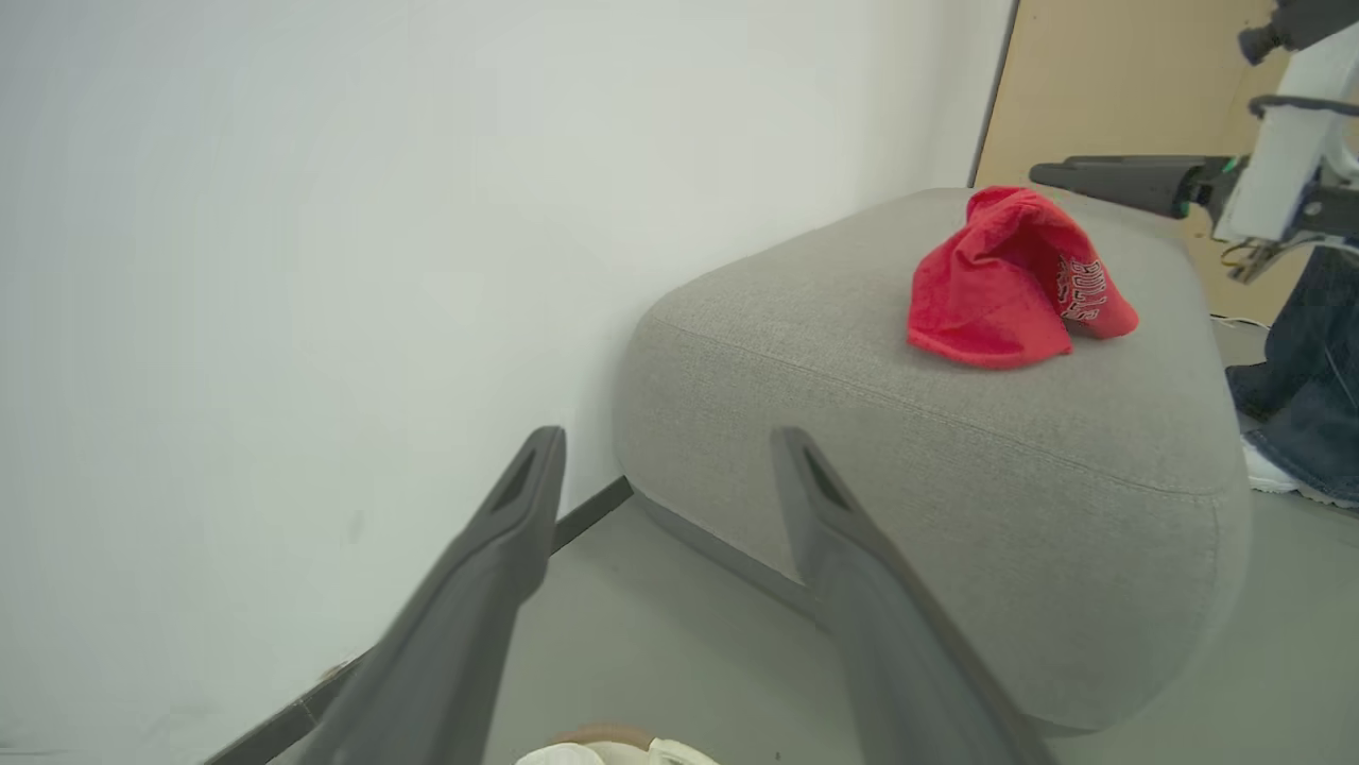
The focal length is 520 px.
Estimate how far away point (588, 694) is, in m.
0.526
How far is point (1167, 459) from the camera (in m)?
0.338
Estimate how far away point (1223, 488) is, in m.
0.330
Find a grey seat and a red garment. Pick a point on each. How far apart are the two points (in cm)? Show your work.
Grey seat: at (1045, 476), depth ~ 35.9 cm
Red garment: at (1016, 277), depth ~ 39.2 cm
Offset across the image ~ 14.5 cm
Depth offset = 39.2 - 35.9 = 3.3 cm
Total distance = sqrt(offset across the image**2 + depth offset**2) = sqrt(14.5**2 + 3.3**2) = 14.9 cm
